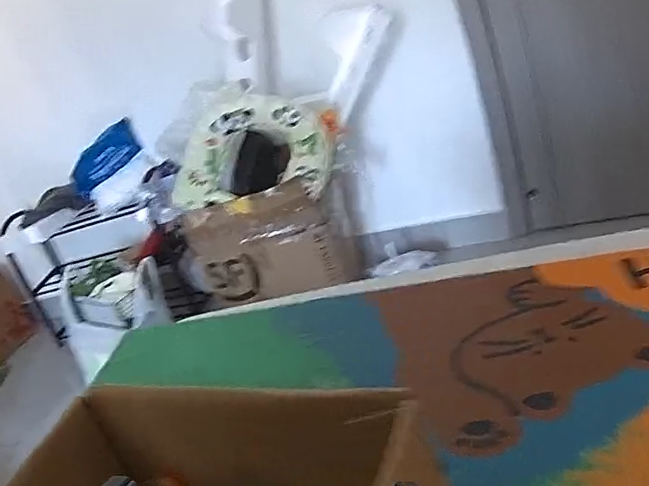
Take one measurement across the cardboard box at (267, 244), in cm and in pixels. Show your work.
Real span ≈ 41.8 cm
Endpoints: (200, 261), (344, 225)
Apparent span = √((344 - 200)² + (261 - 225)²) = 148 px
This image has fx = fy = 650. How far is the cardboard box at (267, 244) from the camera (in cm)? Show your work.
Depth = focal length · real span / apparent span = 650 · 41.8 / 148 = 183.6 cm
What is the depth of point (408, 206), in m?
1.918
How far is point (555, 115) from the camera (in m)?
1.632
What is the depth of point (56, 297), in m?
2.338
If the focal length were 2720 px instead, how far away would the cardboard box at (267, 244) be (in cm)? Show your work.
Depth = focal length · real span / apparent span = 2720 · 41.8 / 148 = 768.2 cm
